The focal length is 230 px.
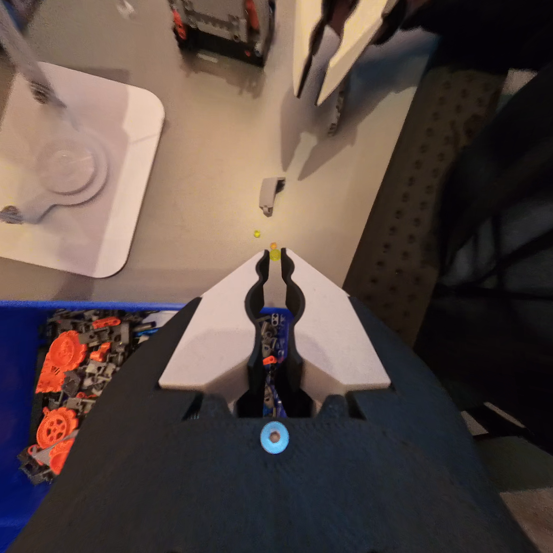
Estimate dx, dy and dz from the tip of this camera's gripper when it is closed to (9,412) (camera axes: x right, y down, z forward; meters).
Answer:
(-0.261, 0.148, 0.075)

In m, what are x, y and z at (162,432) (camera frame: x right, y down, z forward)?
(-0.025, 0.034, 0.050)

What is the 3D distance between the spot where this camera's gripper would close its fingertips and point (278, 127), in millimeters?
216

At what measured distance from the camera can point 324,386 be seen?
2.59 inches

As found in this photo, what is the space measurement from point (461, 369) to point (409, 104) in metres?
0.33

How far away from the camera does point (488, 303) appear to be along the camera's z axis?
22.3cm

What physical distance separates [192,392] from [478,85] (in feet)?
1.43

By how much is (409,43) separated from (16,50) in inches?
16.63

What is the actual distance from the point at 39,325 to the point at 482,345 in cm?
45.6

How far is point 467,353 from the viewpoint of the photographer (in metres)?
0.24

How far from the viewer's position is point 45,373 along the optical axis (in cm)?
24.1

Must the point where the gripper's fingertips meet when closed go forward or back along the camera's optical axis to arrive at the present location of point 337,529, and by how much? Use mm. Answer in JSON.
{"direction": "back", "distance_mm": 114}

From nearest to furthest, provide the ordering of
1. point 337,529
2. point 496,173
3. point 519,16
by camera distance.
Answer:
point 337,529, point 496,173, point 519,16

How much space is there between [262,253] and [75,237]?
26.0cm

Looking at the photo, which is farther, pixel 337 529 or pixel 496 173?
pixel 496 173

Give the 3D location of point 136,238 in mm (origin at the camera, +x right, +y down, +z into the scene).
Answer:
(-163, -44, 271)

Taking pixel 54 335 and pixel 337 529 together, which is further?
pixel 54 335

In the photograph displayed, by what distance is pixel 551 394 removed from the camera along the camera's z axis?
17.9 centimetres

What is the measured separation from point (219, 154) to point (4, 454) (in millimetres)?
377

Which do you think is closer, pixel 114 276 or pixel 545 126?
pixel 545 126

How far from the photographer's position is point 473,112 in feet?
0.92

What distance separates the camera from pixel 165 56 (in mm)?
280

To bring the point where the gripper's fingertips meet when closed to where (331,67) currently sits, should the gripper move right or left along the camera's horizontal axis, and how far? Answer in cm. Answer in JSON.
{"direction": "right", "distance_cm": 4.3}

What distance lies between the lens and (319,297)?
9.4 cm

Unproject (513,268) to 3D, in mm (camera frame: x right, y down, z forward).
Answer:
(205, -7, 201)

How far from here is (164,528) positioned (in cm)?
3.8

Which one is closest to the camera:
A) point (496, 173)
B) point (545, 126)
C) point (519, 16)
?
point (545, 126)
